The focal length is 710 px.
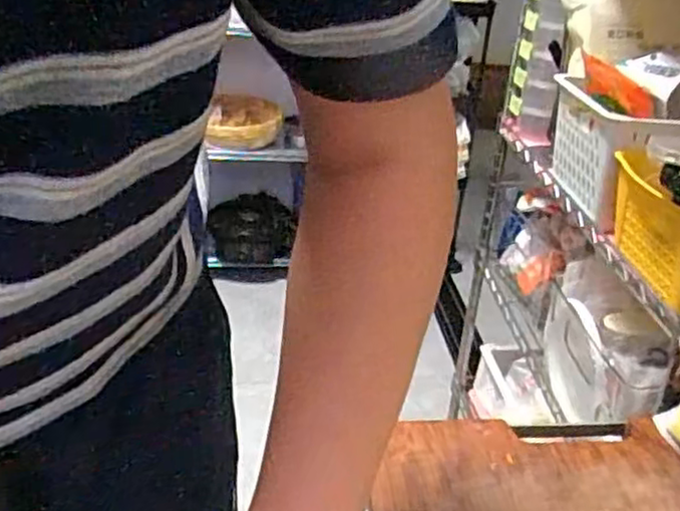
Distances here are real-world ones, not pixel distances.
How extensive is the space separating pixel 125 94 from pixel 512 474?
39.0cm

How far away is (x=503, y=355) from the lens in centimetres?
120.0

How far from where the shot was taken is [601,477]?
1.689 ft

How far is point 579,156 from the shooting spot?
0.779 meters

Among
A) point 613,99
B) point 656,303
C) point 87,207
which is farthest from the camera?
point 613,99

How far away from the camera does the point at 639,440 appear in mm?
561

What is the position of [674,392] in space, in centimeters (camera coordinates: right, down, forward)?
(28.9, 11.8, 59.2)

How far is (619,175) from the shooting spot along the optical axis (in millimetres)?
691

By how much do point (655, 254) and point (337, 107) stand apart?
0.402 meters

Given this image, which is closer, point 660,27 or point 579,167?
point 579,167

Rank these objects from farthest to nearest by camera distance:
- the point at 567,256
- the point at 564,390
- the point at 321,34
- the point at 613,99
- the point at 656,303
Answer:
the point at 567,256
the point at 564,390
the point at 613,99
the point at 656,303
the point at 321,34

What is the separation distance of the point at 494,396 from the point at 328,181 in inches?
34.57

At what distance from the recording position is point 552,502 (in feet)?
1.615

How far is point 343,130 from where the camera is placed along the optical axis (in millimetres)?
364

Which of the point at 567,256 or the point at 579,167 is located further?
the point at 567,256

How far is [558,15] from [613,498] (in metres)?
0.650

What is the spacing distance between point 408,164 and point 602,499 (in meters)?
0.301

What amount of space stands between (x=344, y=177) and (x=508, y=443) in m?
0.284

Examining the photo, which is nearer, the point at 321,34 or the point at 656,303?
the point at 321,34

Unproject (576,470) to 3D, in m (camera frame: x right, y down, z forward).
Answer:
(0.178, 0.162, 0.519)

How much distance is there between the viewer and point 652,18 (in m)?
0.957

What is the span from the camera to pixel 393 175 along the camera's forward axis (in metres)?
0.361

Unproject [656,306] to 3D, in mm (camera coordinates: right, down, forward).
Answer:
(287, 46, 623)
